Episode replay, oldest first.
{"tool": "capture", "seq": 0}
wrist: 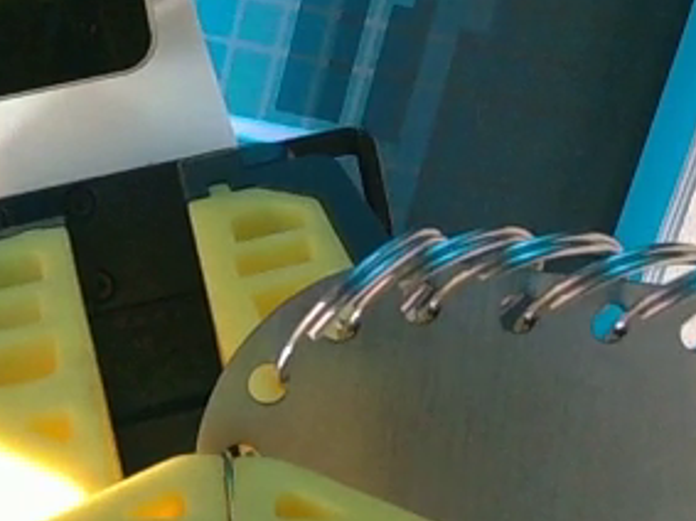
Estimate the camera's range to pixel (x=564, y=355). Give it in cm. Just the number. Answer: 12.3
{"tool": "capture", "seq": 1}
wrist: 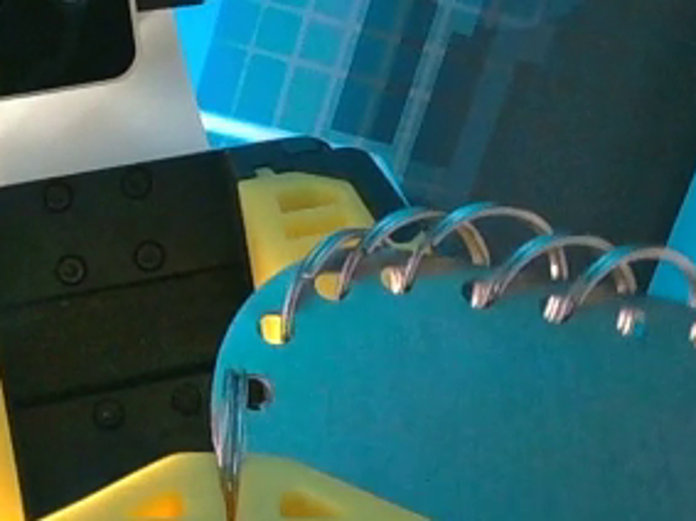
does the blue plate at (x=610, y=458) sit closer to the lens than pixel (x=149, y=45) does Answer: Yep
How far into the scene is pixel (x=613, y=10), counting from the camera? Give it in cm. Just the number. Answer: 77.2
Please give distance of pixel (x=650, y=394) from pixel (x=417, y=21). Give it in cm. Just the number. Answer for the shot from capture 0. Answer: 64.4
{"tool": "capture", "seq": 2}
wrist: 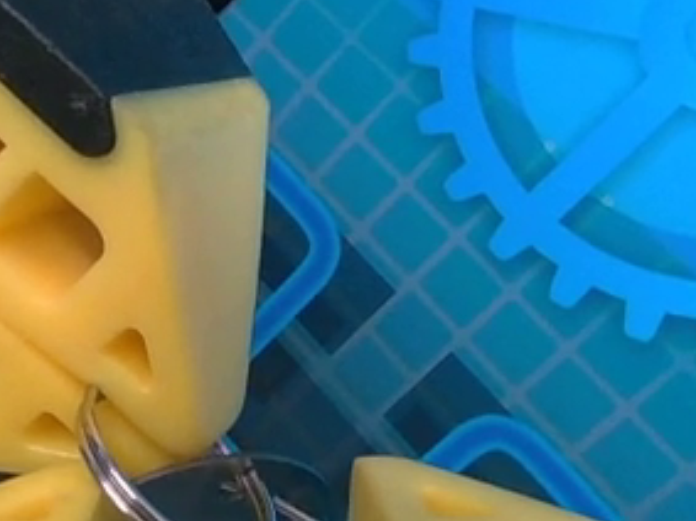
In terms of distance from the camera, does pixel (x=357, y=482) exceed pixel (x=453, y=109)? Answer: Nope
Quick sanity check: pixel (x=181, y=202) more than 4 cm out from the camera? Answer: Yep
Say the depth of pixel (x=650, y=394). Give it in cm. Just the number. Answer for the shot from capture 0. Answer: 12.7
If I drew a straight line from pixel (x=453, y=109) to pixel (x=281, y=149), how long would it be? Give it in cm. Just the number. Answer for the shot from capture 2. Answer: 9.7
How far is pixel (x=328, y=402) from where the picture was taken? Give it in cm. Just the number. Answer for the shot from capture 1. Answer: 13.9
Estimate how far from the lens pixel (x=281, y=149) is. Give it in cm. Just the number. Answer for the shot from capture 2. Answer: 53.1
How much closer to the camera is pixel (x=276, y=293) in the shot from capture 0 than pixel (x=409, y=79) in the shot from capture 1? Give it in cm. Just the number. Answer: 63.1
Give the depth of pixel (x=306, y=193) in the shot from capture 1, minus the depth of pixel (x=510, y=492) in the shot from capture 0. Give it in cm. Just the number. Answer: 5.2
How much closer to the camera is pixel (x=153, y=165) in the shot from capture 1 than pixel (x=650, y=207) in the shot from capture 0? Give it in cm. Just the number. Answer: 60.7
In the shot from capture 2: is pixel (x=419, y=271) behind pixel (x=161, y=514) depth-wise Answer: Yep
